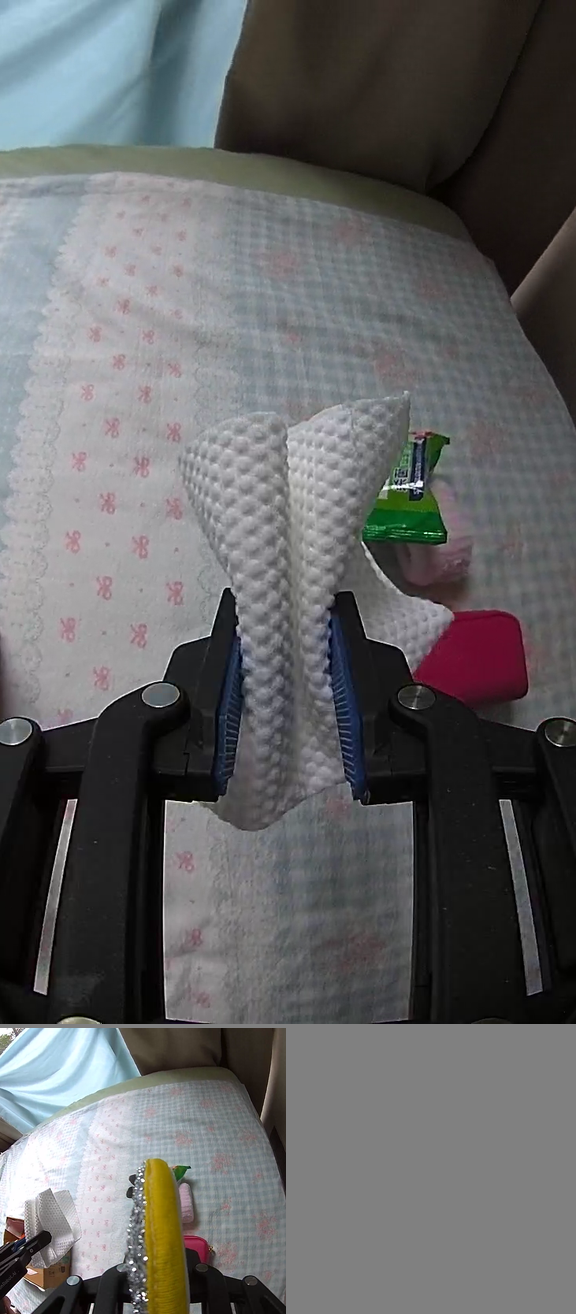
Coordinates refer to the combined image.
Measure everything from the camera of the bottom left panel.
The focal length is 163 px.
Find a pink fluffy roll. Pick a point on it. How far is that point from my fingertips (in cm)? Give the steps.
Where the fingertips would meet: pixel (162, 1240), depth ≈ 12.9 cm
Pink fluffy roll: pixel (186, 1204), depth ≈ 30.1 cm
Ahead = object depth − fingertip depth = 30.1 − 12.9 = 17.2 cm
Right of the fingertips ≈ 4.6 cm
Down from the fingertips ≈ -2.0 cm
Total distance = √(ahead² + right² + down²) = √(17.2² + 4.6² + (-2.0)²) = 17.9 cm
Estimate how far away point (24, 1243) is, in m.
0.14
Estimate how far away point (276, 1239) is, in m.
0.25
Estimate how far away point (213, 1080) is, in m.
0.43
